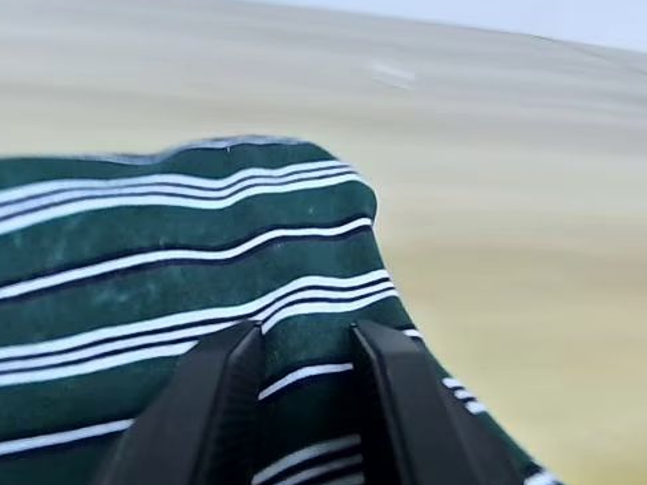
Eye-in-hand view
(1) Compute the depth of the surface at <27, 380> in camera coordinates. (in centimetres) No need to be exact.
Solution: 9
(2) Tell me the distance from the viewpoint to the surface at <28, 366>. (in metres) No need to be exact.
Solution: 0.09
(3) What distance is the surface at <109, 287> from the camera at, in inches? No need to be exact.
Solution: 4
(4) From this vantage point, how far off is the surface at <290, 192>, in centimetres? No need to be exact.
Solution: 14
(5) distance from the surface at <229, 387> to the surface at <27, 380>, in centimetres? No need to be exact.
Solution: 6
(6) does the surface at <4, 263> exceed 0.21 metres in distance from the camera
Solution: no
